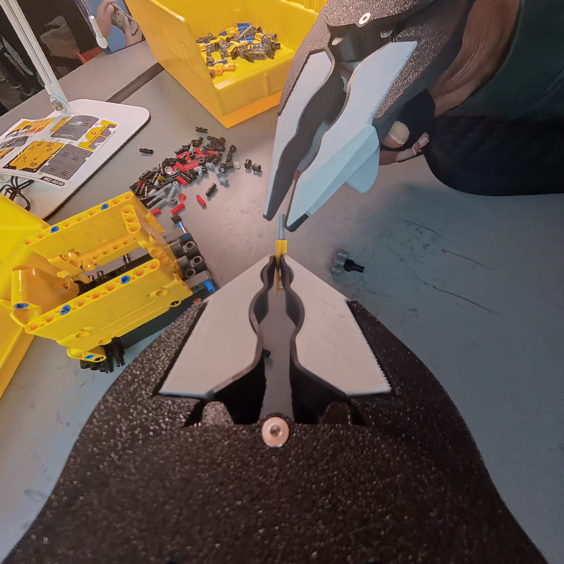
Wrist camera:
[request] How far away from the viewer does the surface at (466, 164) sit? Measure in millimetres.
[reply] 217 mm
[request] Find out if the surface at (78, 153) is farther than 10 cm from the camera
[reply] yes
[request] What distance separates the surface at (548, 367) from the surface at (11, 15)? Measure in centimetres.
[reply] 57.7 cm
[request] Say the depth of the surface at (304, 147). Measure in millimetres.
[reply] 147 mm
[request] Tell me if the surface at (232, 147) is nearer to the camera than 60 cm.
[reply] yes
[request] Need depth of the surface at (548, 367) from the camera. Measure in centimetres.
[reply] 15.3 cm
